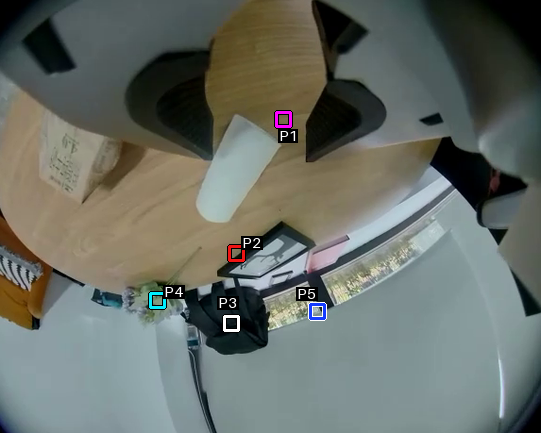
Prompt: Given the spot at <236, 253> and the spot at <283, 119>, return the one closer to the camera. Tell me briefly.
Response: Looks like the spot at <283, 119>.

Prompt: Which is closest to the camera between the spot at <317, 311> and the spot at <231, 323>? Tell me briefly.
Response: The spot at <231, 323> is closer.

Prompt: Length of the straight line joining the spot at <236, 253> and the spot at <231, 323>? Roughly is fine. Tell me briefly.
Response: Best guess: 49 cm.

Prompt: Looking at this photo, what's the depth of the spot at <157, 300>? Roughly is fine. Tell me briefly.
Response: Maybe 23 cm.

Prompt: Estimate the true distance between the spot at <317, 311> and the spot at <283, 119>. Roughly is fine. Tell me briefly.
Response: That's roughly 79 cm.

